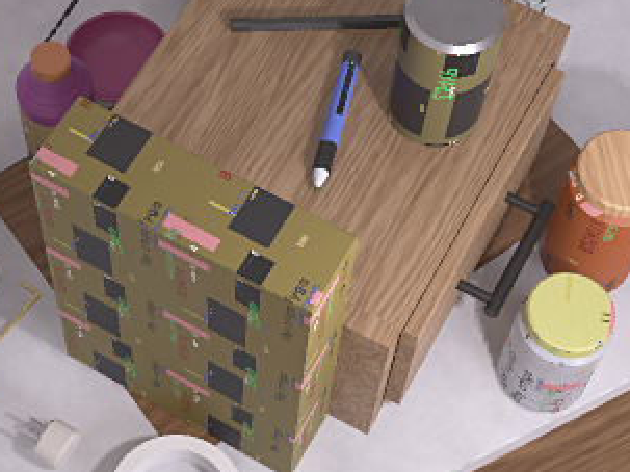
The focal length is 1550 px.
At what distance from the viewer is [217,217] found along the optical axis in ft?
2.973

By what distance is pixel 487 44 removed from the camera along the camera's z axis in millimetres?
989

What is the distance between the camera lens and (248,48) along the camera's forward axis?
3.676 ft

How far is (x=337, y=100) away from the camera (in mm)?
1088

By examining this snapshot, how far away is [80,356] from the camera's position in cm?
116.0

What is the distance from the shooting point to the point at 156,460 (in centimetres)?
113.0

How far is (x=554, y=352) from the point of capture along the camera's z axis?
108.2 centimetres

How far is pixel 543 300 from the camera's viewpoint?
109.0 cm

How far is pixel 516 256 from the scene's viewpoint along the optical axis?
3.737 feet
